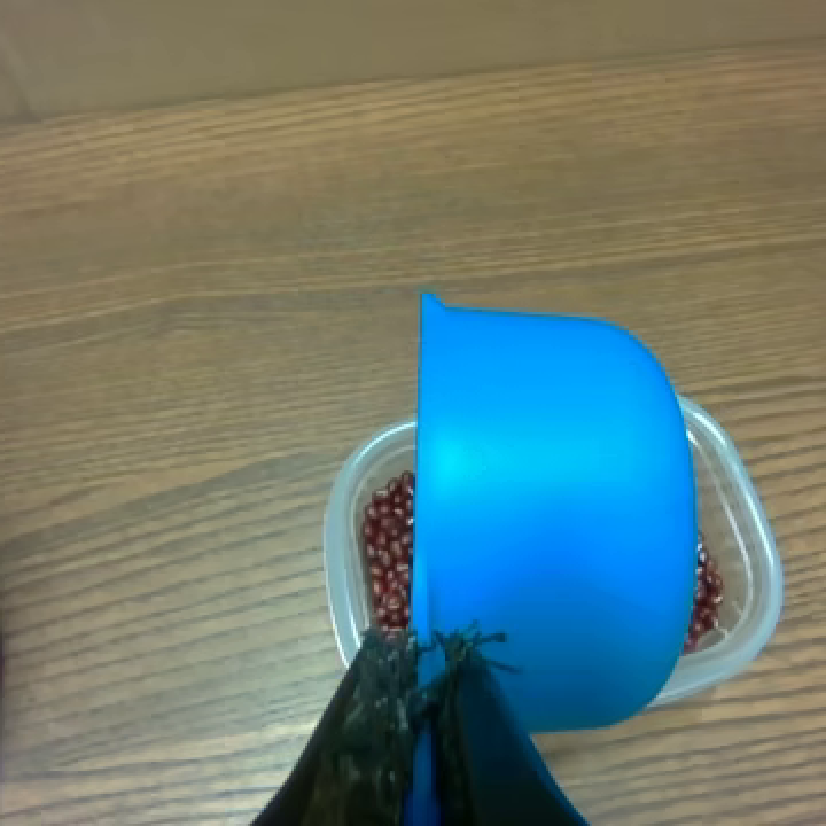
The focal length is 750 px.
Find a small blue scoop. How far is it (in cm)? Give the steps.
Position in the image: (554, 489)
Opposite edges: (417, 512), (695, 517)
Size in pixels = sqrt((695 - 417)^2 + (517 - 512)^2) = 278 px
True size ≈ 4.2 cm
Distance = focal length * true size / size in pixels = 750 * 4.2 / 278 = 11.3 cm
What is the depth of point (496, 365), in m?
0.121
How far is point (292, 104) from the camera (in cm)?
46.5
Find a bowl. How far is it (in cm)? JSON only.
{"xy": [728, 503], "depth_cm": 28.2}
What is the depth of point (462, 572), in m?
0.107
